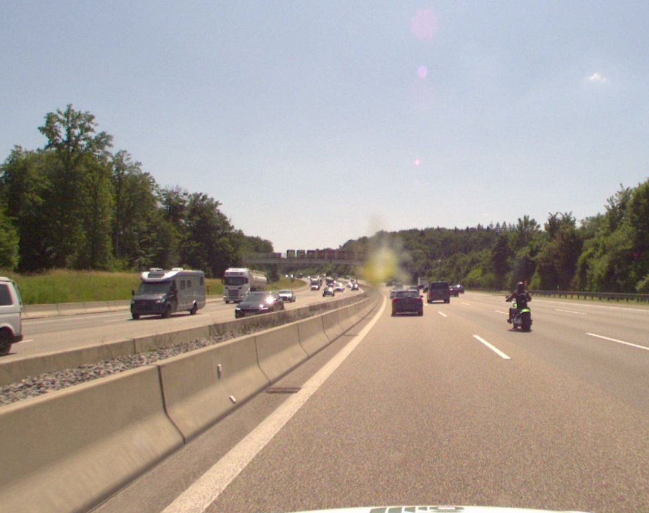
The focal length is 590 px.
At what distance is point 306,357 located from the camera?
12.6m

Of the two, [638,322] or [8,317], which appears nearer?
[8,317]

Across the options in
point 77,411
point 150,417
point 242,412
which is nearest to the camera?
point 77,411

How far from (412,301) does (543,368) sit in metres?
19.6

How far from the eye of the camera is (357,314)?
26930 mm

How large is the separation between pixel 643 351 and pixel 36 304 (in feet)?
51.3

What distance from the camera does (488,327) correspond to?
20.3 metres

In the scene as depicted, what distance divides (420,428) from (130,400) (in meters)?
2.82

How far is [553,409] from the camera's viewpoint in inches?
265

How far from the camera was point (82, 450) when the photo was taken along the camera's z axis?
15.0 feet

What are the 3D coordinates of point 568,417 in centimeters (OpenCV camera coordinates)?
(278, 180, 625)

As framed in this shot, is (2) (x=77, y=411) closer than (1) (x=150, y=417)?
Yes

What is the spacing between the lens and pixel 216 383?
24.6 feet

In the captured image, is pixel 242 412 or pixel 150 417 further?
pixel 242 412

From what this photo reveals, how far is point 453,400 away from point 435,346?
709 centimetres

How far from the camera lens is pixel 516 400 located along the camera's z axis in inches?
287

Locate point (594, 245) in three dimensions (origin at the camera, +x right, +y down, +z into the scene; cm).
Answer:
(3445, -141, 7027)

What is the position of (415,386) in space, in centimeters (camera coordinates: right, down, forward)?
(145, 196, 876)

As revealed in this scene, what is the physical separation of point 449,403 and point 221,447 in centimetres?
312

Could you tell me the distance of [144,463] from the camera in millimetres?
5071

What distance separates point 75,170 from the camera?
82.6 m

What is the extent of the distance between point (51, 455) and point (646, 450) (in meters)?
4.77

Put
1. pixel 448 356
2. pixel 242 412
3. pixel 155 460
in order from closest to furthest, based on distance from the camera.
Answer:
pixel 155 460
pixel 242 412
pixel 448 356
